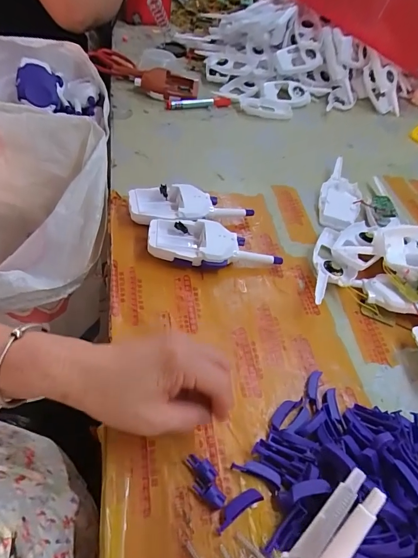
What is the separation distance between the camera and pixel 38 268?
46.2 cm

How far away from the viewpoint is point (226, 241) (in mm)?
438

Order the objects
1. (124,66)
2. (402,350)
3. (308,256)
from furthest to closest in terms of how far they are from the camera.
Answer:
(124,66) → (308,256) → (402,350)

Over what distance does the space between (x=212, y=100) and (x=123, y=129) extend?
0.623 ft

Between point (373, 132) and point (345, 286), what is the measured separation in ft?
1.493

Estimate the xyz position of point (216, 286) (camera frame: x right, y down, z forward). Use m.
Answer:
(0.009, 0.009, 0.437)

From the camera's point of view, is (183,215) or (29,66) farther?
(29,66)

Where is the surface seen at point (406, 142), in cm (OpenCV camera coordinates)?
(40.0, -27.6, 72.6)

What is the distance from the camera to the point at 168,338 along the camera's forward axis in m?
0.260

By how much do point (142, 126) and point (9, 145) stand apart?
9.90 inches

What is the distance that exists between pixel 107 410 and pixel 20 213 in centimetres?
44.1

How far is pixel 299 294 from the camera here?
44.5 centimetres

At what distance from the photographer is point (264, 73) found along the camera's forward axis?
30.89 inches

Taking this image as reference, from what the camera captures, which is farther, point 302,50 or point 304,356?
point 302,50

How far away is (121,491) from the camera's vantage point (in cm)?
28.4

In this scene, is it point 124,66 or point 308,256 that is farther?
point 124,66

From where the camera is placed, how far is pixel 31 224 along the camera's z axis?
58.7 centimetres

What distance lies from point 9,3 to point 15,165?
494 millimetres

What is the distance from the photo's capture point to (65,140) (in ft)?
1.617

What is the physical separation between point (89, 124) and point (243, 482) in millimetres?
472

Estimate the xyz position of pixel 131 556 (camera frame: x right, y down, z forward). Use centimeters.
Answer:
(-5.6, 19.9, 25.8)

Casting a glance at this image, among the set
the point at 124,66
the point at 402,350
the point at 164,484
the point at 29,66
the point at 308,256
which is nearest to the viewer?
the point at 164,484

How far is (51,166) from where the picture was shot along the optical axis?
510 millimetres
